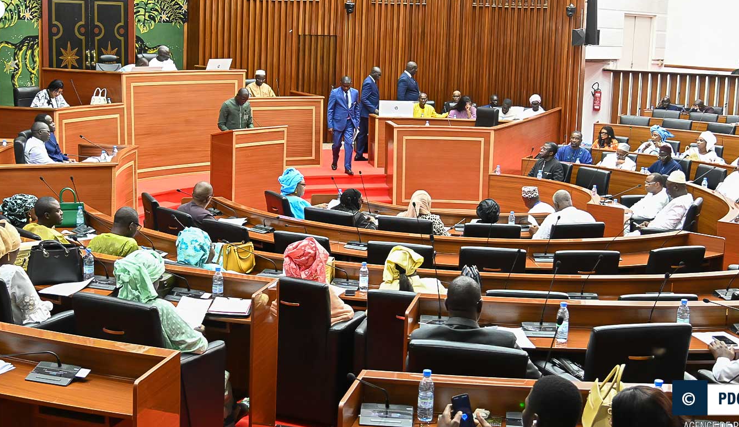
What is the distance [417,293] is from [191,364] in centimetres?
135

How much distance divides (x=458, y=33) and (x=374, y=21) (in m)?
1.46

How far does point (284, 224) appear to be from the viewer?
694cm

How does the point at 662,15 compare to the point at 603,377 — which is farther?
the point at 662,15

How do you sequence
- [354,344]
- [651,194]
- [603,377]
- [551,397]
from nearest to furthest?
1. [551,397]
2. [603,377]
3. [354,344]
4. [651,194]

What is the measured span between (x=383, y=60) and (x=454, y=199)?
417cm

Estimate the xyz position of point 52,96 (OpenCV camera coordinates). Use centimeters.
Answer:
(-385, -142, 1030)

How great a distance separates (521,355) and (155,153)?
8.54 meters

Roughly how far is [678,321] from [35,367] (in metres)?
3.23

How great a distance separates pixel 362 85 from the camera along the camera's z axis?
13713 mm

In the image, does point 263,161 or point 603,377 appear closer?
point 603,377

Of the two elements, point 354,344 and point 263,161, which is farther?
point 263,161

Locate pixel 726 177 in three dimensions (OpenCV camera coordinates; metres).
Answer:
(4.14, -0.42, 9.97)

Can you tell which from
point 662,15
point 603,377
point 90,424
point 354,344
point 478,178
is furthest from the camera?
point 662,15

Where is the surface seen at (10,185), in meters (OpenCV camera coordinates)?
(-3.12, -0.25, 7.38)

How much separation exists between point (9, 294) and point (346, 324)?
1.71 meters

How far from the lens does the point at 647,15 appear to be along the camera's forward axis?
56.3 feet

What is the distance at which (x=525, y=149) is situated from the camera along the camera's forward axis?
12120 mm

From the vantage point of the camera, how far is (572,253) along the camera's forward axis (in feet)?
18.7

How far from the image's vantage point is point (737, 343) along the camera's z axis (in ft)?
14.2

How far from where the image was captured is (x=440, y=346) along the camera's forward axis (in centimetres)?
344

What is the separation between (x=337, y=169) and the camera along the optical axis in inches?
474

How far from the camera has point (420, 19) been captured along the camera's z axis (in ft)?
45.9
